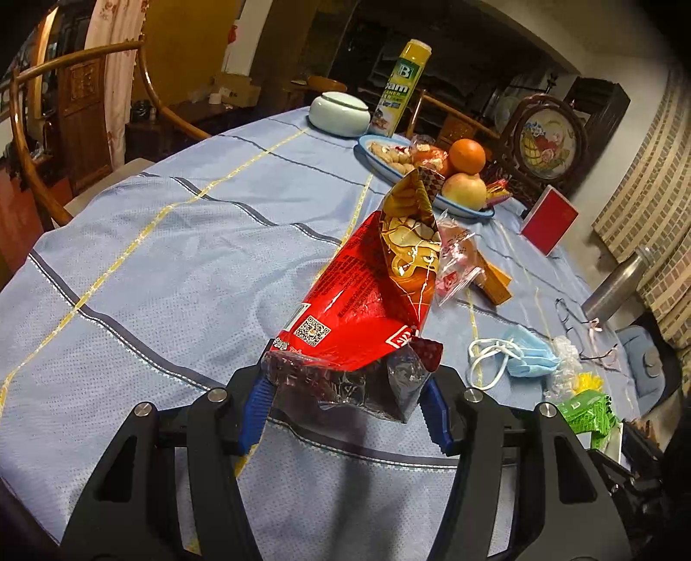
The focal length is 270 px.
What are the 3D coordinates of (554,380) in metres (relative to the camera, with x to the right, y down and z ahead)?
(0.208, 0.103, 0.189)

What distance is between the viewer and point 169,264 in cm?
16.2

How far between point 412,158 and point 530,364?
396 millimetres

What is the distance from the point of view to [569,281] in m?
0.466

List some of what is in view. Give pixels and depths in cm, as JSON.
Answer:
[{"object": "pale blue striped cloth", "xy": [182, 268], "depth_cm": 16.5}, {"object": "red snack bag", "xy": [372, 302], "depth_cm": 10.0}]

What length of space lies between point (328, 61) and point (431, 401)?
3.226 meters

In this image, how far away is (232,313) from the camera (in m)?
0.158

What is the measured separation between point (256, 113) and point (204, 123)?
0.635 metres

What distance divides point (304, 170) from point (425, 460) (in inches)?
13.77

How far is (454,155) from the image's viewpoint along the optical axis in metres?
0.413

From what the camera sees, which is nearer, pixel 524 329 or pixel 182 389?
pixel 182 389

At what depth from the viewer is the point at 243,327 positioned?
6.03 inches

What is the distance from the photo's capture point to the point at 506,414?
6.8 cm

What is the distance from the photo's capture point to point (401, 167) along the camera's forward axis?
0.412m

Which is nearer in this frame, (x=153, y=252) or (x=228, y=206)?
(x=153, y=252)

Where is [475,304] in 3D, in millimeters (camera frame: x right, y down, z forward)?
(139, 29, 260)

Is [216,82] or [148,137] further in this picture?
[216,82]

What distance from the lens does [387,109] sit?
1.735 ft
